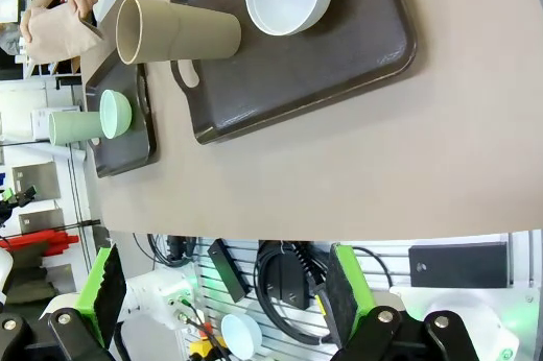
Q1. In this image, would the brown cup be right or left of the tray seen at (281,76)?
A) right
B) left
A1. B)

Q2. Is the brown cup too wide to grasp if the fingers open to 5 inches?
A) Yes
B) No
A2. B)

